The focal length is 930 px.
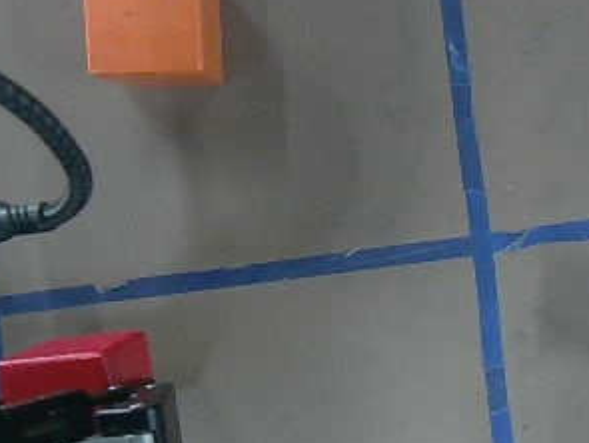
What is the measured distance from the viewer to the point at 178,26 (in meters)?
0.41

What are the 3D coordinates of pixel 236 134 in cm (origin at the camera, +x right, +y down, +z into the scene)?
(-2.7, -4.1, 45.4)

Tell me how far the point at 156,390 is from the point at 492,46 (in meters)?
0.22

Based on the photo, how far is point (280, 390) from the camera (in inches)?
17.96

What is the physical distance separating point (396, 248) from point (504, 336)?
6.8cm

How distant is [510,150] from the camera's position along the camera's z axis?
0.44m

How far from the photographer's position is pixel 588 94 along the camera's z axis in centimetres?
43.5

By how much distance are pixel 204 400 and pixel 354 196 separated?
0.12 meters

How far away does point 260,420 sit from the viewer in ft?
1.50

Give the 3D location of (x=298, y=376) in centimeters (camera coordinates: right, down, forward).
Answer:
(0.2, 7.6, 45.5)

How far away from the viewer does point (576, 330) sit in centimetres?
43.9

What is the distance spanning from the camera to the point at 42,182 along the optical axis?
465mm

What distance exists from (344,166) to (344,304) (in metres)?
0.07

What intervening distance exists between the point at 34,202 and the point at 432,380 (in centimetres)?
21.0

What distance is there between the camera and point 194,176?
0.46 m

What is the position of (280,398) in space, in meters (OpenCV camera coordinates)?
(-0.007, 0.087, 0.456)

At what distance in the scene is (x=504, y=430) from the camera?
0.45 metres

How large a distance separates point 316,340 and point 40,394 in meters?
0.13
